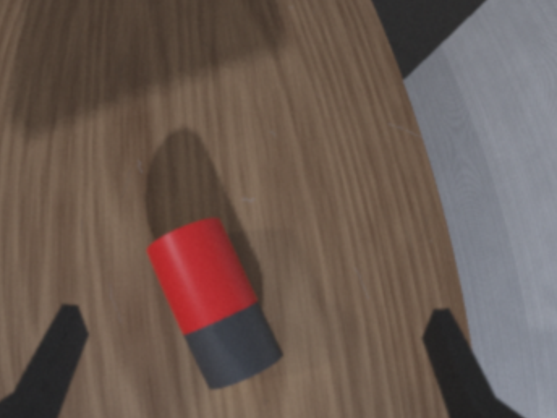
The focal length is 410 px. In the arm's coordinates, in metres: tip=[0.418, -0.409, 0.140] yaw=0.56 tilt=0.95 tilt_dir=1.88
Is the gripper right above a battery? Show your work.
Battery: at (214, 303)
Going straight down, the gripper lands at: (210, 337)
Offset right in the picture ≈ 0.000 m
Offset up in the picture ≈ 0.012 m
Picture right, in the arm's axes = (cos(yaw), sin(yaw)) = (cos(0.56), sin(0.56)) = (0.847, 0.531)
Picture up, in the arm's axes = (-sin(yaw), cos(yaw)) = (-0.531, 0.847)
Move = offset right × picture right + offset up × picture up = 0.000 × (0.847, 0.531) + 0.012 × (-0.531, 0.847) = (-0.006, 0.010) m
New position = tip + move = (0.418, -0.409) + (-0.006, 0.010) = (0.412, -0.399) m
Length of the move = √((-0.006)² + 0.010²) = 0.012 m
Lined up (within 0.02 m)? 0.012 < 0.02, so yes
